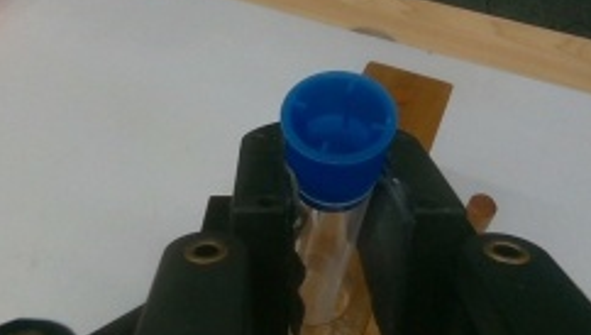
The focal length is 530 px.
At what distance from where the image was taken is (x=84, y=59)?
1.136 ft

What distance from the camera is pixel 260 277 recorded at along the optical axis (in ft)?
0.26

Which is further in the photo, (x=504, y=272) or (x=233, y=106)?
(x=233, y=106)

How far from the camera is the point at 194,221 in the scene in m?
0.27

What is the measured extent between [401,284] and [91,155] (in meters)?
0.25

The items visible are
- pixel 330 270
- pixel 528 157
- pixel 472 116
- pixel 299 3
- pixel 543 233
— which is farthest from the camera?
pixel 299 3

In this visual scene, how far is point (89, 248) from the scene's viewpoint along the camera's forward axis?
0.828 ft

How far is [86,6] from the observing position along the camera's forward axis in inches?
15.29

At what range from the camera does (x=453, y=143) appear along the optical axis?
1.006ft

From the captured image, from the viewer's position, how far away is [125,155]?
0.959 feet

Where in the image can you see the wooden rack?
(409, 101)

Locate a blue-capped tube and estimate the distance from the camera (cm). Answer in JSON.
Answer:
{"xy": [338, 135], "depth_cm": 8.9}

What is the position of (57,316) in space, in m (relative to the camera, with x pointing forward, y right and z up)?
(0.229, -0.104, -0.065)

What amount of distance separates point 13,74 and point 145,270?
18.0 centimetres

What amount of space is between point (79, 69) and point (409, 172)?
0.31 metres

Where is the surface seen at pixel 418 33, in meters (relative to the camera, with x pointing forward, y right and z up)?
(0.411, 0.095, 0.104)

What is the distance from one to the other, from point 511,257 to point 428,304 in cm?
1.5

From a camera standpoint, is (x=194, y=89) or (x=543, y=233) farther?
(x=194, y=89)

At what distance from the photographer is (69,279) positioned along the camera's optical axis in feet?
0.79
